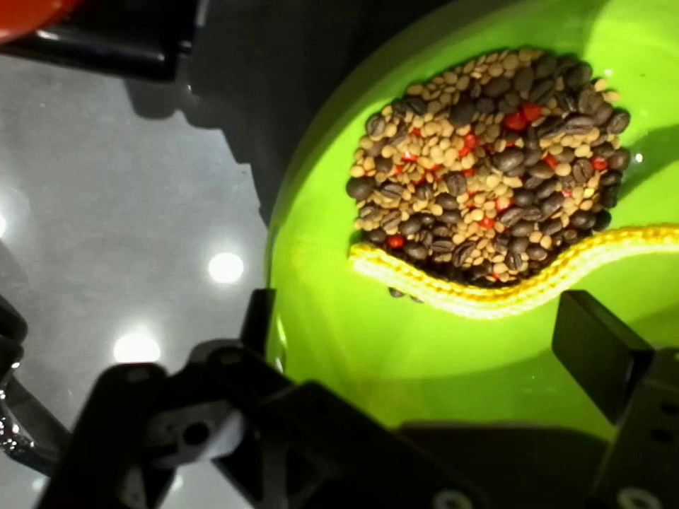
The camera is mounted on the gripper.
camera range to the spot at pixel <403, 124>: 20.6 centimeters
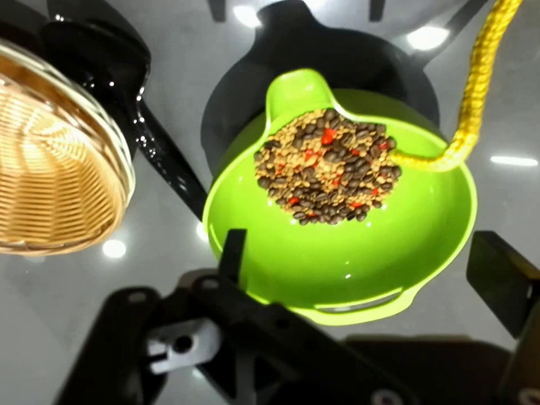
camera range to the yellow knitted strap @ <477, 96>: 24.9 centimeters
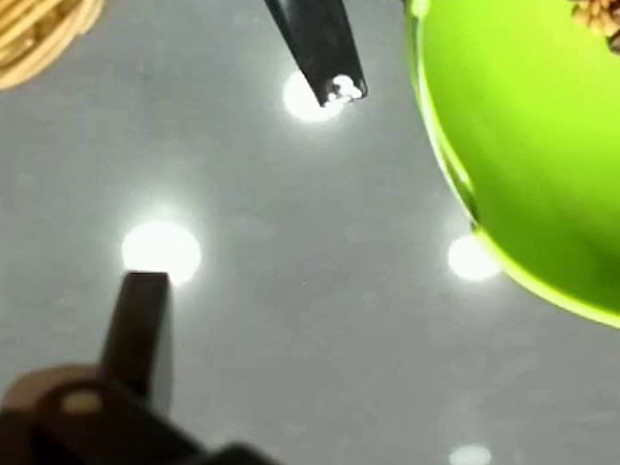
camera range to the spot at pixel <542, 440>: 46.0 centimeters
